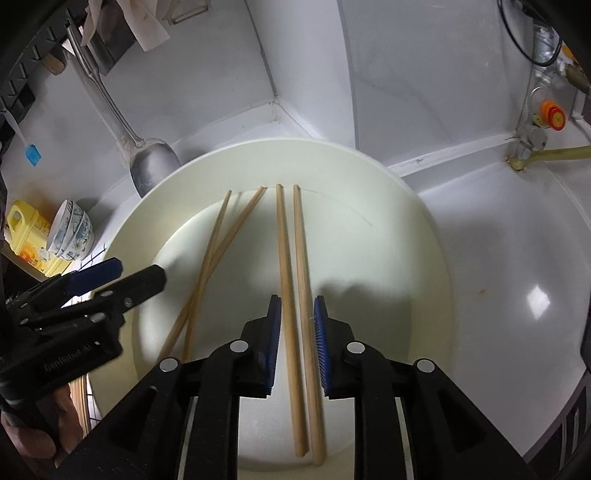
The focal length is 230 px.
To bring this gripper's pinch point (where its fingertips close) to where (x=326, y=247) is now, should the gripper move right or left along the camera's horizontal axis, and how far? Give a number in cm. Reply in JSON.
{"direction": "right", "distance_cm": 2.4}

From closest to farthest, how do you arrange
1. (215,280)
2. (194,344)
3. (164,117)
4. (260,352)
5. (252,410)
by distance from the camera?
(260,352)
(252,410)
(194,344)
(215,280)
(164,117)

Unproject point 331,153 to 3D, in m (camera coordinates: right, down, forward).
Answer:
(0.028, -0.078, 0.168)

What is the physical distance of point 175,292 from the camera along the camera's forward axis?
0.644ft

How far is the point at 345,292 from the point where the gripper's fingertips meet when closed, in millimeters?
49

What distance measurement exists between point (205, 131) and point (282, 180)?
236mm

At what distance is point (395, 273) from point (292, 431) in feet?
0.450

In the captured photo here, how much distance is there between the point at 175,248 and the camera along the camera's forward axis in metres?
0.224

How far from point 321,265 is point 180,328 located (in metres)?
0.136

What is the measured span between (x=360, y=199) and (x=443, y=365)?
0.138 metres

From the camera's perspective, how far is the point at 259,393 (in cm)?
6.6

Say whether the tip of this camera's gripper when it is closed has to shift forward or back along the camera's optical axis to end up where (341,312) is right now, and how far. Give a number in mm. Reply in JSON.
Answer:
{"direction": "forward", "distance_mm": 27}

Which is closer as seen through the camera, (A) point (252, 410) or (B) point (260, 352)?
(B) point (260, 352)

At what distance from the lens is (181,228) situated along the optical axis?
23.6 centimetres

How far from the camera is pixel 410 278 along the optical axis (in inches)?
5.74

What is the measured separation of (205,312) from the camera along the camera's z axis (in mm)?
179

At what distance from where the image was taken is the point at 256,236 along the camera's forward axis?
20.5 cm

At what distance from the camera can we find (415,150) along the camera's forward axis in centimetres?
18.4

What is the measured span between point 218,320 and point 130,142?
353 mm

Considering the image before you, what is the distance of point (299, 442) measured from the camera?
11.4 cm

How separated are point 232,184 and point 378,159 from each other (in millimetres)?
149

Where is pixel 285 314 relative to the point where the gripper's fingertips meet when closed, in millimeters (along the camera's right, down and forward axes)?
(-9, 9, 32)

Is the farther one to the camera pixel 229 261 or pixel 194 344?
pixel 229 261

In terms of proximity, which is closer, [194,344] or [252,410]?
[252,410]

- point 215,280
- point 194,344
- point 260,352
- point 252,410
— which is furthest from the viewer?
point 215,280

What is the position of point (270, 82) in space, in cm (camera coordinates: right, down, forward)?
(-4.4, -29.1, 31.0)

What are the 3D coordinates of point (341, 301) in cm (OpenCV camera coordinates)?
(3.3, 3.6, 16.0)
